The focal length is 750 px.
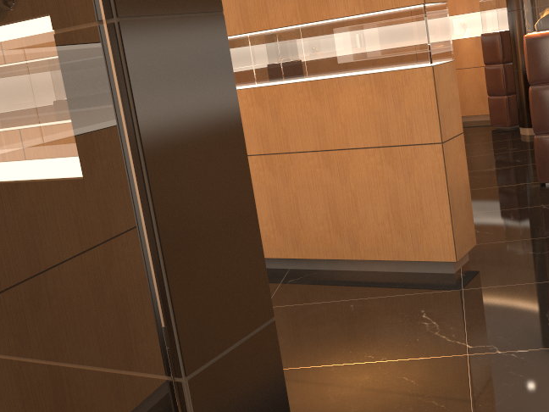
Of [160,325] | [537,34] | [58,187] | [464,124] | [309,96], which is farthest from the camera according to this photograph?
[464,124]

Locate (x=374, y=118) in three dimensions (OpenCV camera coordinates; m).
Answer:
(0.70, -0.61, 5.15)

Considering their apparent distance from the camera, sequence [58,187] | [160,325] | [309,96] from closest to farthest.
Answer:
[58,187] < [160,325] < [309,96]

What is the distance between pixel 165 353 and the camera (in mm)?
1874

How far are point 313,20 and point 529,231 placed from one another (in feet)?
7.86

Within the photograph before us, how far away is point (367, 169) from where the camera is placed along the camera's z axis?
17.4 feet

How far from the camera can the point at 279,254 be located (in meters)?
5.93

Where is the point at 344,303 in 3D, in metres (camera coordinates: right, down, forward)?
(0.46, 0.64, 4.97)

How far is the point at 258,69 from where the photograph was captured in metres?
5.60

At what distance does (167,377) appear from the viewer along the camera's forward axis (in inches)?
73.8

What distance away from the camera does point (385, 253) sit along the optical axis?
5.39m

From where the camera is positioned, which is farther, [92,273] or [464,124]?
[464,124]

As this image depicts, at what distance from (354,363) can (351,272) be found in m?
1.61

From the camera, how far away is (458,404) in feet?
11.2

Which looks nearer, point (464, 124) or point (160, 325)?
point (160, 325)

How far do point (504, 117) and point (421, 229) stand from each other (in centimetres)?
680

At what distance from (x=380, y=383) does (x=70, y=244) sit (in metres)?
2.50

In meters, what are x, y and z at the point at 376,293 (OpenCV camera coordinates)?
(0.69, 0.59, 5.06)

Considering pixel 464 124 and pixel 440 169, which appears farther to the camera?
pixel 464 124

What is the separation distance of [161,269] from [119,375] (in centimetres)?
27

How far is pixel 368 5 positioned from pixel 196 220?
3432 mm

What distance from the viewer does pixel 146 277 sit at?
1.82 m

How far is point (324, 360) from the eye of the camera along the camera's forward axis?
163 inches
